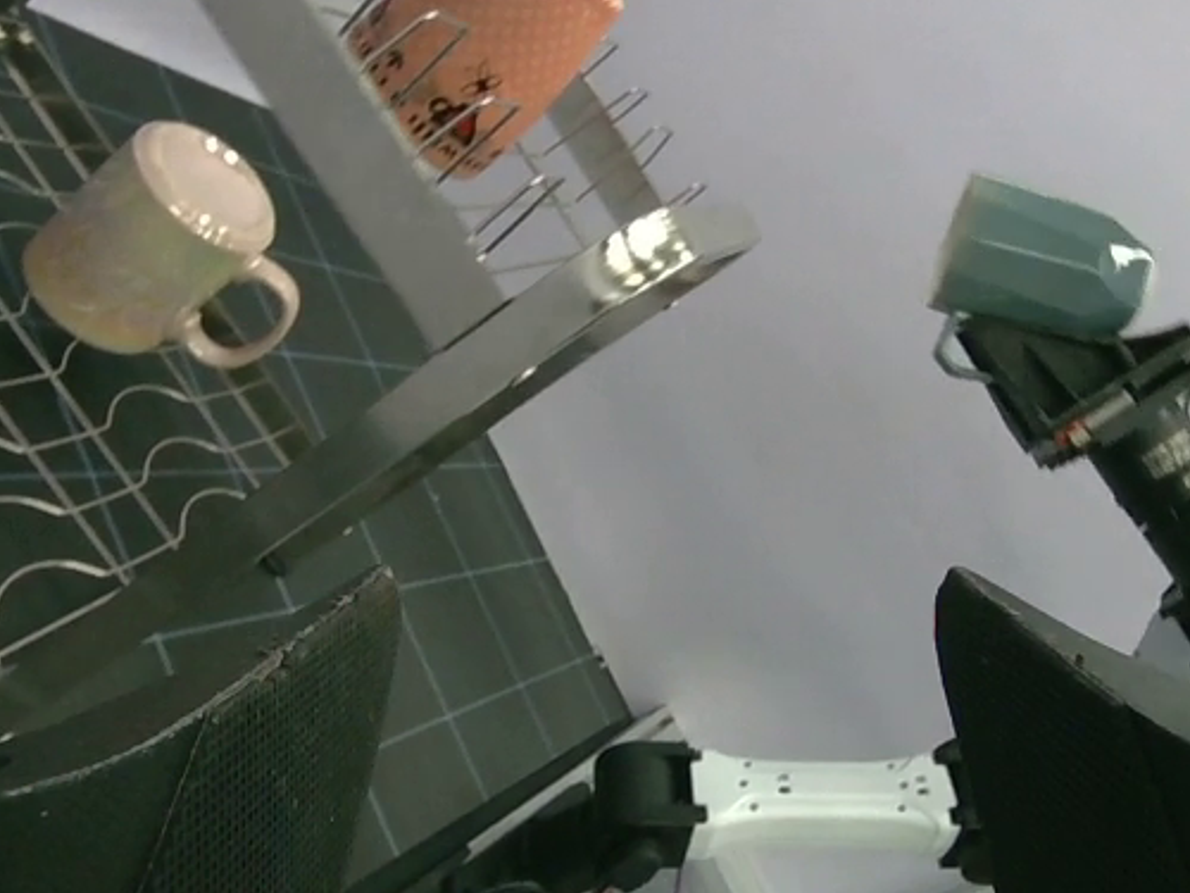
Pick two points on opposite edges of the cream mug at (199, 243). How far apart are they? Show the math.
Physical size ≈ 13.3 cm
Endpoints: (97, 346), (260, 183)
Size in pixels = √((260 − 97)² + (346 − 183)²) = 231 px
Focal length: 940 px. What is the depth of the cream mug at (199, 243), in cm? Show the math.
Distance from the camera = focal length × physical size ÷ size in pixels = 940 × 13.3 ÷ 231 = 54.1 cm
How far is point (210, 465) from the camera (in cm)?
57.9
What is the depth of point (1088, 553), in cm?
84.5
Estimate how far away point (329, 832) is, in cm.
11.9
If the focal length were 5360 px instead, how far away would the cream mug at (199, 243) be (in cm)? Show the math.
Distance from the camera = focal length × physical size ÷ size in pixels = 5360 × 13.3 ÷ 231 = 308.6 cm
